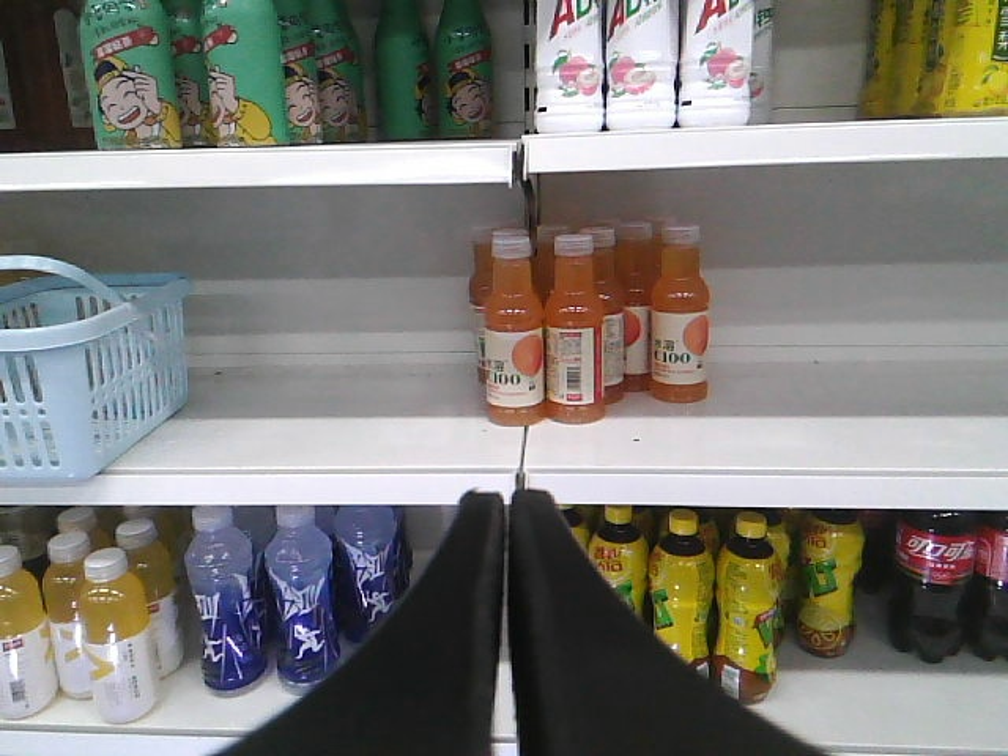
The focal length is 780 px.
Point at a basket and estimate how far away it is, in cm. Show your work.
Pixel: (92, 347)
Edge pixels: (95, 277), (95, 473)
Size in pixels = 473 - 277 = 196 px
Actual size ≈ 18.0 cm
Depth = focal length · actual size / size in pixels = 780 · 18.0 / 196 = 71.6 cm
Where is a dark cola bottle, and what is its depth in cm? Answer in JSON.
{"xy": [936, 542], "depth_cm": 84.1}
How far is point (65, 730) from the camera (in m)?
0.83
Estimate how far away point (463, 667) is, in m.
0.07
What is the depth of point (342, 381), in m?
0.98
